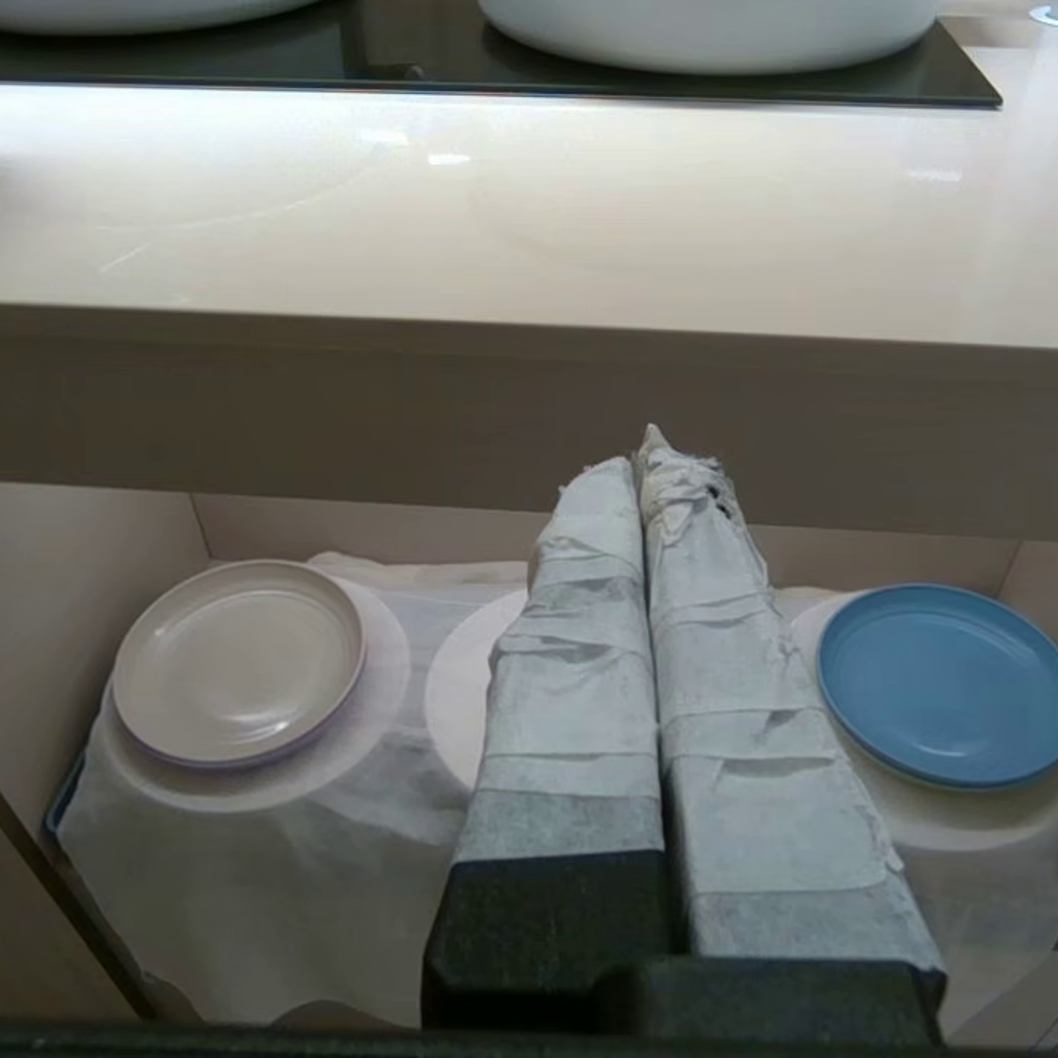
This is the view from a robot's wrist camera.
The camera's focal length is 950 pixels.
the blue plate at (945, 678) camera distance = 74.3 cm
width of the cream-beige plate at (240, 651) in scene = 19.0 cm
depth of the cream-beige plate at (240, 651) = 75.9 cm
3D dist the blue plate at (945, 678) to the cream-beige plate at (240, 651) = 55.8 cm
